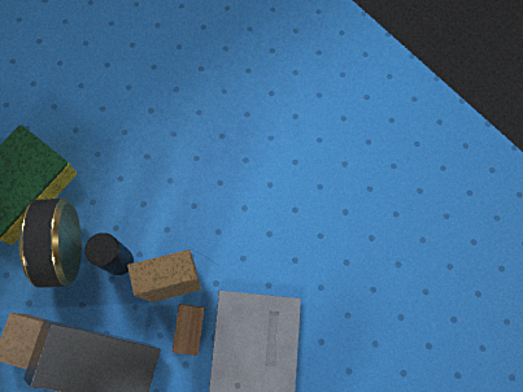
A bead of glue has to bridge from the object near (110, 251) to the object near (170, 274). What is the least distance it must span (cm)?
2
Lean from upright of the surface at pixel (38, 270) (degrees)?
44
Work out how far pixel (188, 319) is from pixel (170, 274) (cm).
10
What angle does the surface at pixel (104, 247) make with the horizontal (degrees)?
0
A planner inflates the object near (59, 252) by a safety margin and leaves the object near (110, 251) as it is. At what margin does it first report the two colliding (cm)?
2
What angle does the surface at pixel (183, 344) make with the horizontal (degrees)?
0
